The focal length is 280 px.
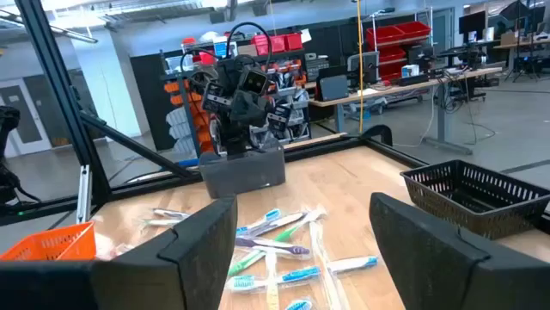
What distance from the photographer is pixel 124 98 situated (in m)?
4.95

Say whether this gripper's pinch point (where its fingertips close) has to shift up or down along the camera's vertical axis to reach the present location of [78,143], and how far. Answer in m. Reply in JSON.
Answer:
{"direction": "up", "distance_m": 0.050}

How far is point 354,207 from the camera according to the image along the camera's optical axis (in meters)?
0.48

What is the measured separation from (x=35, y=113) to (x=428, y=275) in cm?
611.2

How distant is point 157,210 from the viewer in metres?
0.58

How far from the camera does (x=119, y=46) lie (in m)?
4.78

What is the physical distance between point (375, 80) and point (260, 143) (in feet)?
10.13

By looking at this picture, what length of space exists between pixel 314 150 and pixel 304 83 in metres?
1.81

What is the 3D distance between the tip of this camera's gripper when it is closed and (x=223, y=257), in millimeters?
38

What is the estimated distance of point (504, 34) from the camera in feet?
15.70

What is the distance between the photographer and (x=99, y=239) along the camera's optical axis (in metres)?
0.53

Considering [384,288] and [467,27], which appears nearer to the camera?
[384,288]

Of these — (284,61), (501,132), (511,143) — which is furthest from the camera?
(501,132)

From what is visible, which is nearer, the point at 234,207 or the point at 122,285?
the point at 122,285

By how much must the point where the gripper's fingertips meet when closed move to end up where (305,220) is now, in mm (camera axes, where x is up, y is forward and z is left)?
(-88, 355, -38)

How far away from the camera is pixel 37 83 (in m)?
4.54

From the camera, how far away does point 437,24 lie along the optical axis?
199.35 inches

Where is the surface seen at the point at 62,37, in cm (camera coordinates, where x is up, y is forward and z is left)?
(198.8, 458.1, 358.5)

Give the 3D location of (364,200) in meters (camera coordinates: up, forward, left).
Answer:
(-0.079, 0.498, -0.159)

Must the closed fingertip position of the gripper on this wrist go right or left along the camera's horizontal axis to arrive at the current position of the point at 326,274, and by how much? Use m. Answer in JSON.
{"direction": "right", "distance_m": 0.050}

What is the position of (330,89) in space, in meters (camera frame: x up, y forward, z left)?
(0.562, 2.347, -0.459)

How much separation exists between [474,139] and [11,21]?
6.46 m

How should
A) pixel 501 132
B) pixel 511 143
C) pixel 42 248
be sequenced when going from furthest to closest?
pixel 501 132 > pixel 511 143 > pixel 42 248

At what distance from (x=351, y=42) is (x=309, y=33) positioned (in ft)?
2.53

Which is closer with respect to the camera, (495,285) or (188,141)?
(495,285)

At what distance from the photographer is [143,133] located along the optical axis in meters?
5.10

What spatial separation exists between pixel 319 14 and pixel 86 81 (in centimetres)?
425.4
